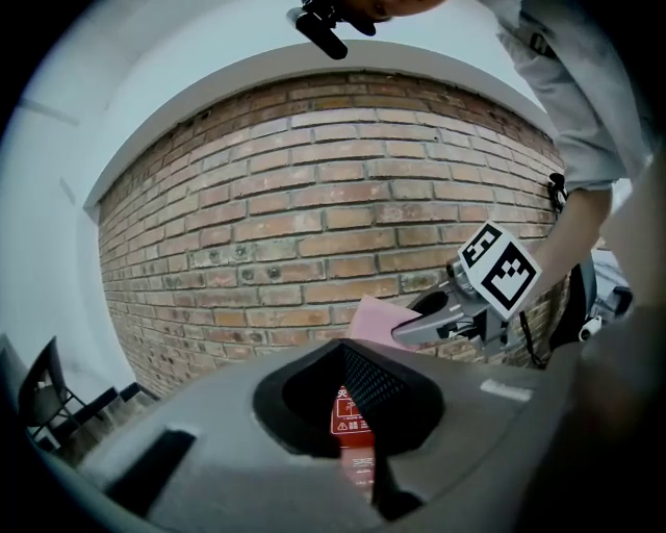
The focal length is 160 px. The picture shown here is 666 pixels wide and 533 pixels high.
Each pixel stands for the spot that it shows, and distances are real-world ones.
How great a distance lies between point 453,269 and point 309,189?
0.338 meters

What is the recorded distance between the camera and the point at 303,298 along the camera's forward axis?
38.7 centimetres

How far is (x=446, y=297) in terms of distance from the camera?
185 millimetres

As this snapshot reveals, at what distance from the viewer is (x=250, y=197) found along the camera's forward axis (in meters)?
0.365

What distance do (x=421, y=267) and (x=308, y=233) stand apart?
11.62 inches

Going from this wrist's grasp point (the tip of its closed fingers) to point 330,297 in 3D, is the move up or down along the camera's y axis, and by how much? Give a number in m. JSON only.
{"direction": "down", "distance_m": 0.026}

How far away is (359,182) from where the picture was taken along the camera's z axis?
353 millimetres

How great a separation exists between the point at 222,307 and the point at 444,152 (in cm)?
78.2

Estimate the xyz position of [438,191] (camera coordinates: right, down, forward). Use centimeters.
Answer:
(27.0, -19.5, 34.8)

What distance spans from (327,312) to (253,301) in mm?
201

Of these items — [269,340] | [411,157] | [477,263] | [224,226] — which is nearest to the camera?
[477,263]

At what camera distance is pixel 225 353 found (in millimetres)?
411

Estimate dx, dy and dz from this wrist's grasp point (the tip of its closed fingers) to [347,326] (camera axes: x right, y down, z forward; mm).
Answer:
(21, 106, 279)

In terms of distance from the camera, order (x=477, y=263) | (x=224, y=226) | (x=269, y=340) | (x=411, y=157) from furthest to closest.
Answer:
(x=269, y=340)
(x=224, y=226)
(x=411, y=157)
(x=477, y=263)

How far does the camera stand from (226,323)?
15.67 inches

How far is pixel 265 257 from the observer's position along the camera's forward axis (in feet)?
1.231

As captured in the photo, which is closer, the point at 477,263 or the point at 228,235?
the point at 477,263

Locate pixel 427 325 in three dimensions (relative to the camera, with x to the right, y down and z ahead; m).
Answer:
(0.110, 0.073, 0.168)

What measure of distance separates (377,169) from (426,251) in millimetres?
240

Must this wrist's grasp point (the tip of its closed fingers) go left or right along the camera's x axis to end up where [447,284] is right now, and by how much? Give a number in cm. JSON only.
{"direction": "right", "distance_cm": 15.4}

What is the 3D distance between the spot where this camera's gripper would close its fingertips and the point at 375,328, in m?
0.117

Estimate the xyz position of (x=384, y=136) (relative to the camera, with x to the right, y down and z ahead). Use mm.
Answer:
(128, -339, 337)

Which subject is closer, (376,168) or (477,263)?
(477,263)

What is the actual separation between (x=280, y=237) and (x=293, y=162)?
0.642 feet

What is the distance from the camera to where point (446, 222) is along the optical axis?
0.356 metres

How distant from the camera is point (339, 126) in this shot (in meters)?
0.337

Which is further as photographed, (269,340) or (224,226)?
(269,340)
